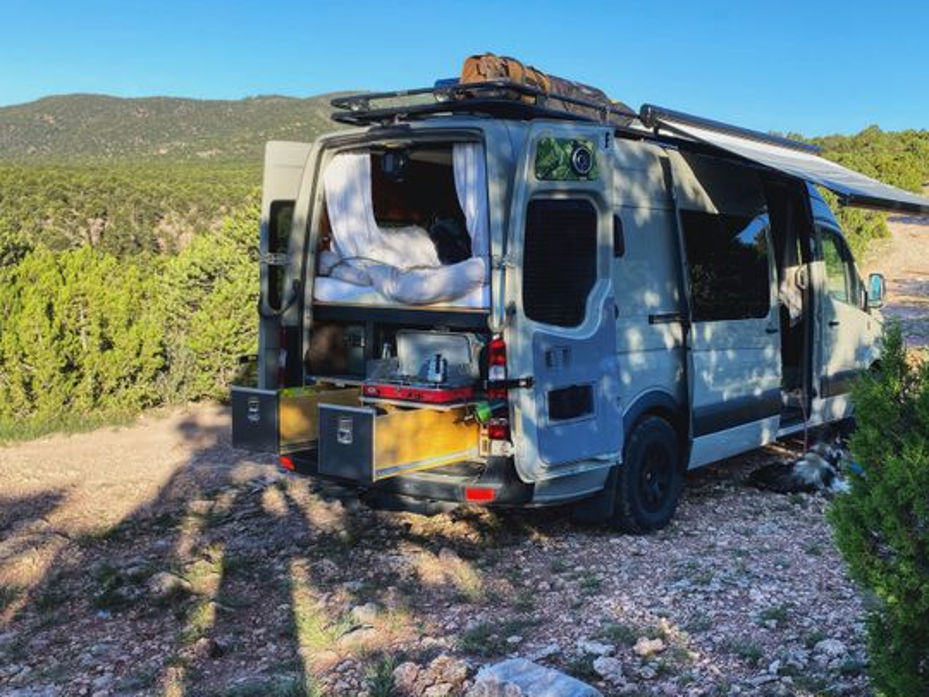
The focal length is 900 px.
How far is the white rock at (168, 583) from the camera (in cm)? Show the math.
Endpoints: (148, 593), (187, 581)
Physical size ≈ 23.2 cm
Size in pixels = √((187 - 148)² + (593 - 581)²) = 41 px
Depth = focal length · physical size / size in pixels = 900 · 23.2 / 41 = 509.3 cm
